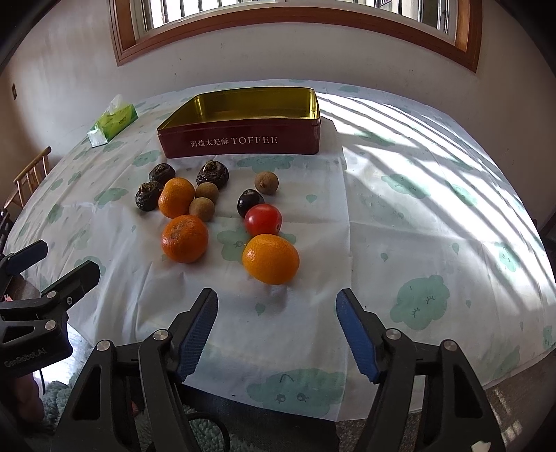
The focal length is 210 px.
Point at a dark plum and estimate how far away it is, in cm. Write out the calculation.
Pixel: (250, 202)
Edge pixels: (237, 209), (259, 192)
Size in pixels = sqrt((259 - 237)^2 + (209 - 192)^2) = 28 px
Actual size ≈ 2.5 cm
Distance = focal length * actual size / size in pixels = 210 * 2.5 / 28 = 18.8 cm
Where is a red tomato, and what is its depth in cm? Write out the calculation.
Pixel: (263, 220)
Edge pixels: (243, 221), (282, 218)
Size in pixels = sqrt((282 - 243)^2 + (221 - 218)^2) = 39 px
Actual size ≈ 3.2 cm
Distance = focal length * actual size / size in pixels = 210 * 3.2 / 39 = 17.2 cm
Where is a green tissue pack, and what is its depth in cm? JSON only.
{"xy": [113, 120], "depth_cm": 37.5}
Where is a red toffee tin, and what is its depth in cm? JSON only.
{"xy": [240, 143], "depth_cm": 26.2}
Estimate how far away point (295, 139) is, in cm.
25.2
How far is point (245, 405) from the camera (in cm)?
11.1
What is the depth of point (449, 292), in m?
0.146
